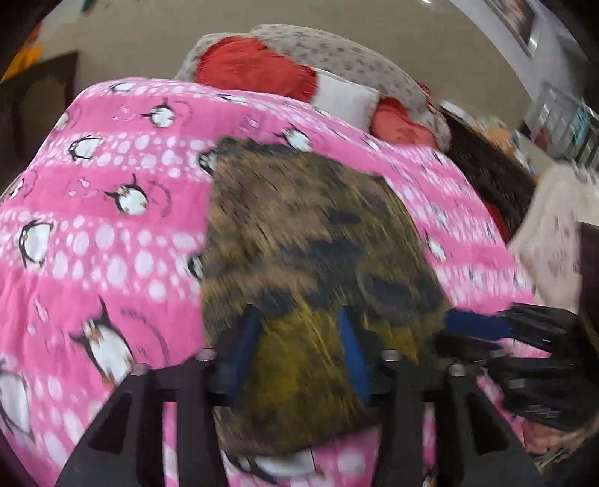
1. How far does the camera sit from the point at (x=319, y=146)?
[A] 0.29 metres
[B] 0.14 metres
A
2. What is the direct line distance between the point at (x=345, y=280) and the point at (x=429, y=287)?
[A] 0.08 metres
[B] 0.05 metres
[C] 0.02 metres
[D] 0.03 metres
A
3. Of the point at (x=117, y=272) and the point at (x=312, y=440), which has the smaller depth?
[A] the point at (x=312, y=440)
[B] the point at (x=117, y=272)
A
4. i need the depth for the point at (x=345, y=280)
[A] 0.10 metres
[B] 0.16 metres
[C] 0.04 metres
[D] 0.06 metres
B
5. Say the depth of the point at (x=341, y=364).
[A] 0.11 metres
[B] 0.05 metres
A
